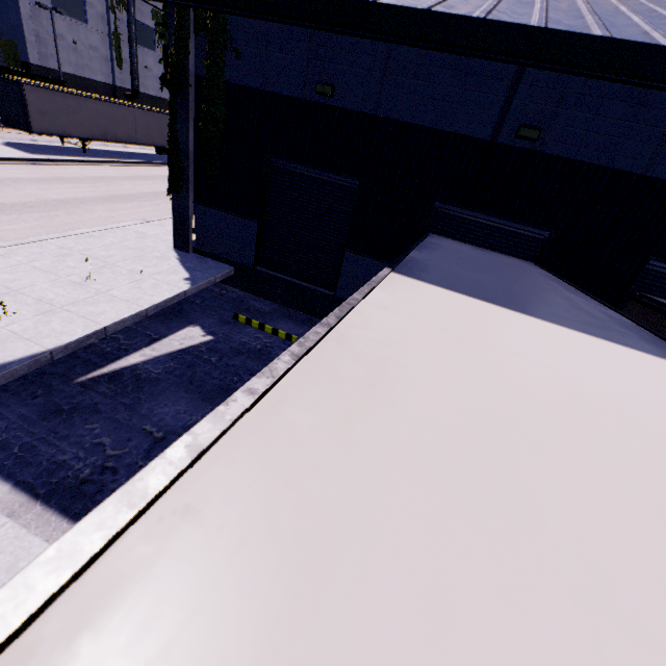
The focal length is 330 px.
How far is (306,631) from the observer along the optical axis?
47 centimetres

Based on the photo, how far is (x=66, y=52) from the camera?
1475 inches

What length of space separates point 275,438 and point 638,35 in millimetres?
4097

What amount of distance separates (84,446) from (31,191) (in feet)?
51.3

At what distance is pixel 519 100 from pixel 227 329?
30.0ft

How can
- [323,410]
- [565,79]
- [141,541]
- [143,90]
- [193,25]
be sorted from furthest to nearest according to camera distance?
[143,90] → [193,25] → [565,79] → [323,410] → [141,541]

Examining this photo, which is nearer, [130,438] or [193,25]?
[130,438]

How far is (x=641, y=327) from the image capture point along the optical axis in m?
3.56

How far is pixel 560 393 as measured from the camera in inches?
57.1

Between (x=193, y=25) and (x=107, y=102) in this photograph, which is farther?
(x=107, y=102)

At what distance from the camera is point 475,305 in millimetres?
2572

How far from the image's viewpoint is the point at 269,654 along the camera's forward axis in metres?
0.44

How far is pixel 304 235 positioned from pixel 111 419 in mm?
7173

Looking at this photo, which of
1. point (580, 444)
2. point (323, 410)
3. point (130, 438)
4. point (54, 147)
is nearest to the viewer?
point (323, 410)

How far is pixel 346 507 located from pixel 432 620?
22 centimetres

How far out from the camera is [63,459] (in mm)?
5078

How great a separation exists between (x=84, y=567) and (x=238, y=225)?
11.5 metres

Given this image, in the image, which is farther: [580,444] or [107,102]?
[107,102]

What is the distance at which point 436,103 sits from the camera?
786 centimetres

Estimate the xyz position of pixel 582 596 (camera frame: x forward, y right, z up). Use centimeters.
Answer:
(63, 47, -50)

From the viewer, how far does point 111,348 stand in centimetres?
776

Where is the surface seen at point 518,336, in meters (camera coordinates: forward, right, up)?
(2.09, 1.17, -0.02)

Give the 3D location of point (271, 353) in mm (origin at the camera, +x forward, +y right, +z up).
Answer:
(9227, -1716, -562)
